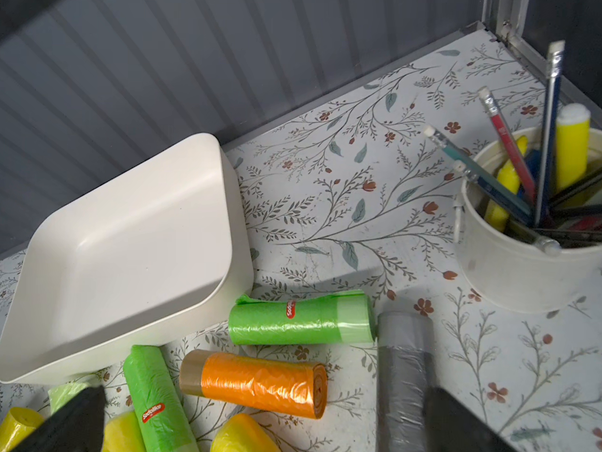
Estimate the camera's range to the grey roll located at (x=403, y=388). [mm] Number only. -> 254
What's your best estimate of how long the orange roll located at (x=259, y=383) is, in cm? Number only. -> 14.9
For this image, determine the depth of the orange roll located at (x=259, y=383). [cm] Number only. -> 29.7
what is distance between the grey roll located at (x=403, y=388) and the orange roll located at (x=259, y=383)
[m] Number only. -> 0.124
